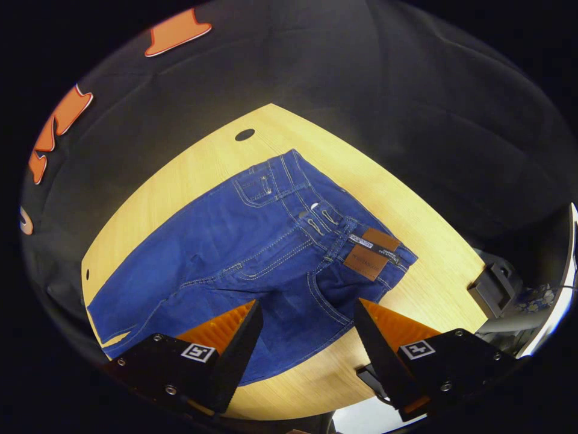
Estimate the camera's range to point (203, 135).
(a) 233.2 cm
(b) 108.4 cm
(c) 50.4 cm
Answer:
(c)
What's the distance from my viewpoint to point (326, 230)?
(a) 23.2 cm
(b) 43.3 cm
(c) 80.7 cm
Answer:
(a)
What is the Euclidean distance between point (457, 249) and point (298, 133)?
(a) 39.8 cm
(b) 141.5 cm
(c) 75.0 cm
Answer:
(a)
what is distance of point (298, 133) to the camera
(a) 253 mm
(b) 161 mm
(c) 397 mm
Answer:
(c)
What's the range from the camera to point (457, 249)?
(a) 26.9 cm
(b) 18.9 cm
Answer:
(b)
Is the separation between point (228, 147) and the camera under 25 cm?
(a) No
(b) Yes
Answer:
(a)
